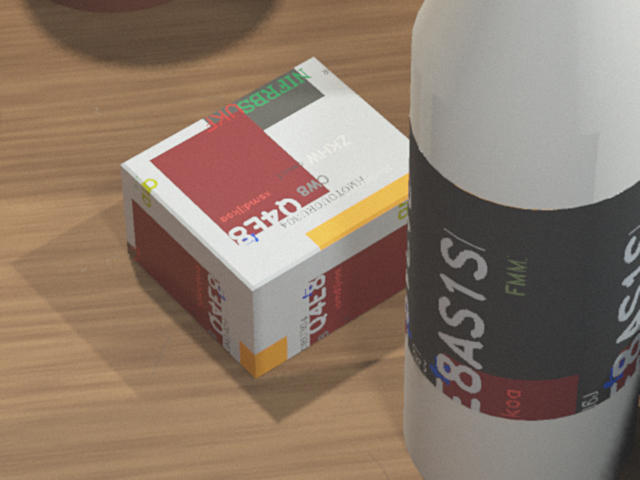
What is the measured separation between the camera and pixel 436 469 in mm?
746

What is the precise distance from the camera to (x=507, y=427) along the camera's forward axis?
71.8cm

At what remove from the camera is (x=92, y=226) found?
2.672ft

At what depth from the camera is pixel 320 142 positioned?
0.79 meters

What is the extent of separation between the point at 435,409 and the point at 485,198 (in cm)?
8.4

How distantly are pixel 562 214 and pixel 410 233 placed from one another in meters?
0.05

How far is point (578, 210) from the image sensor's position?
26.05 inches

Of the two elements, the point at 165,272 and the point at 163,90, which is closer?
the point at 165,272

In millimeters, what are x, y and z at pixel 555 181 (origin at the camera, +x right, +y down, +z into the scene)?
(52, -13, 654)

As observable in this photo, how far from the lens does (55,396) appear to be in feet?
2.54

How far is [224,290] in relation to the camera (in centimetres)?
76.5

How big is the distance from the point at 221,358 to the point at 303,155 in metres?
0.06

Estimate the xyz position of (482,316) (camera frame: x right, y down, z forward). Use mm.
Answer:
(38, 18, 692)

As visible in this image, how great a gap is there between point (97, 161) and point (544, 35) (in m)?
0.23

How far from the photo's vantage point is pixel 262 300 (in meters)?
0.76

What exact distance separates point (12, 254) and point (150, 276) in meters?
0.04

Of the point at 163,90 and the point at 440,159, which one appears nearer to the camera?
the point at 440,159

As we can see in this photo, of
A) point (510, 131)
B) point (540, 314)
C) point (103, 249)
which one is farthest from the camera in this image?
point (103, 249)

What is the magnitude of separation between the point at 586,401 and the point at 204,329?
4.79 inches

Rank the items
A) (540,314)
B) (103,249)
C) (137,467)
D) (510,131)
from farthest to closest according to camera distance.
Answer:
(103,249), (137,467), (540,314), (510,131)

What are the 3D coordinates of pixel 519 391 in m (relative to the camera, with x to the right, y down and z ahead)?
(0.048, 0.036, 0.708)

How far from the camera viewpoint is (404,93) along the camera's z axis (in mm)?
849

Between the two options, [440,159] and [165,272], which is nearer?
[440,159]
